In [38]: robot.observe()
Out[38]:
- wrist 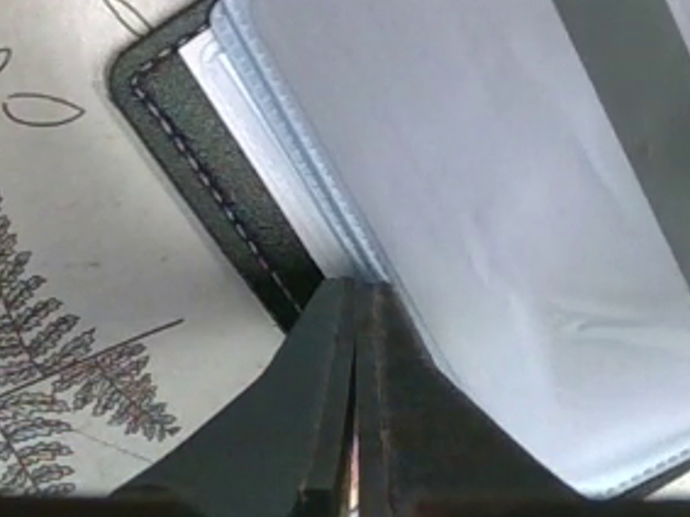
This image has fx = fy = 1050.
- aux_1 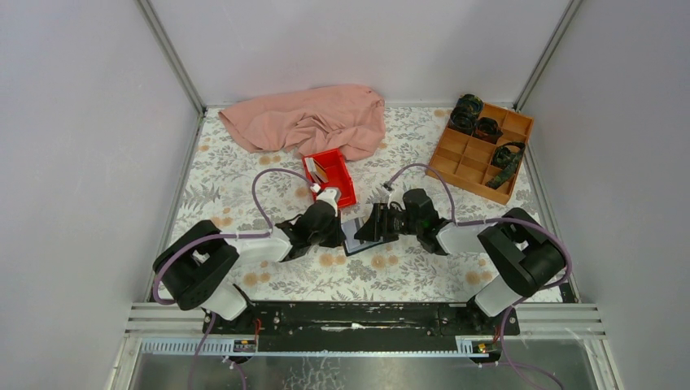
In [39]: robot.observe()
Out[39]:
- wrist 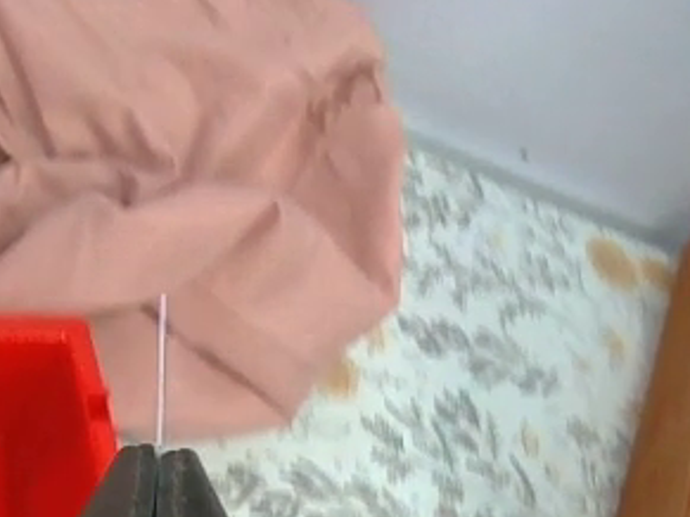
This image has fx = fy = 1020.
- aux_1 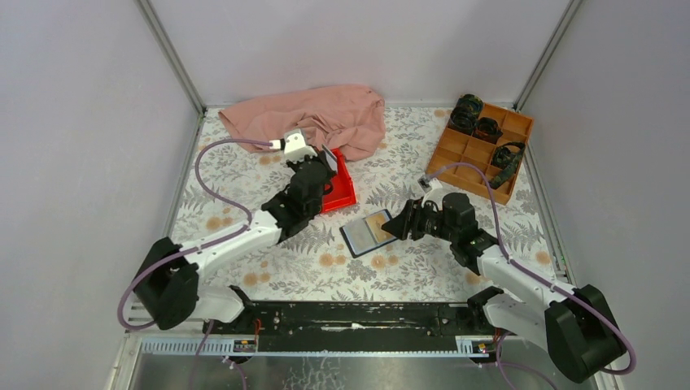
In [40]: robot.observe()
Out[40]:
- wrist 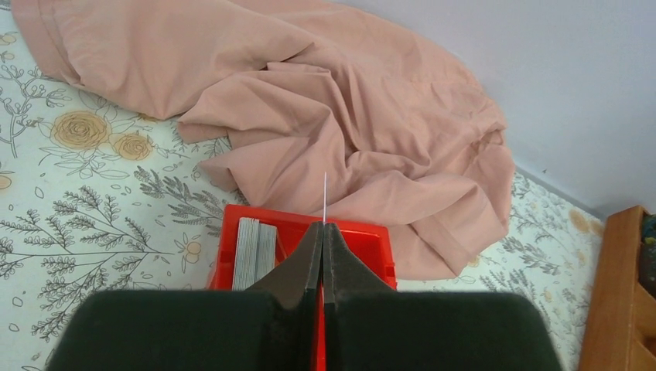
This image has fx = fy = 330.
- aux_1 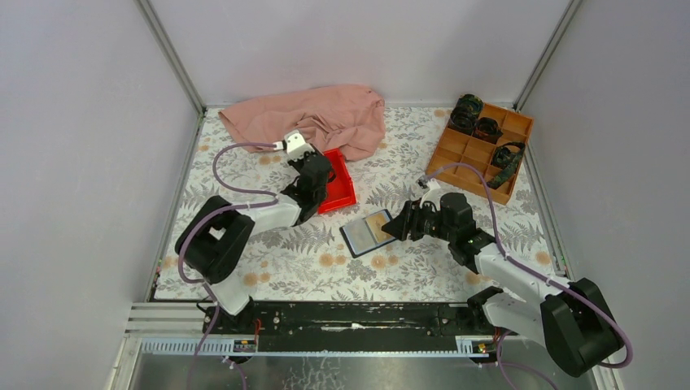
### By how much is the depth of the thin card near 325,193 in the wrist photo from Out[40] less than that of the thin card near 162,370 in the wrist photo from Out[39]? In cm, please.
12.3 cm

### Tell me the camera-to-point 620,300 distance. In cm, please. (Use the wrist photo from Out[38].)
14.7 cm

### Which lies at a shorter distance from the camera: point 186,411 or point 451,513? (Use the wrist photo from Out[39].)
point 186,411

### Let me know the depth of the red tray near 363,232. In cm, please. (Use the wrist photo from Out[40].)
24.0 cm

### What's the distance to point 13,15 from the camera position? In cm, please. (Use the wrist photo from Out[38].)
13.0 cm

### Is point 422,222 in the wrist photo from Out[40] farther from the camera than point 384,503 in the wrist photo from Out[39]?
no

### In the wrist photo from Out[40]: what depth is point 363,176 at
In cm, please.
28.0 cm

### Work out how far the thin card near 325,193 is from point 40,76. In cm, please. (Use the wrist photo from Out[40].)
25.8 cm

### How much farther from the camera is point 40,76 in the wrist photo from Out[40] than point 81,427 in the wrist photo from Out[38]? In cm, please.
12.9 cm

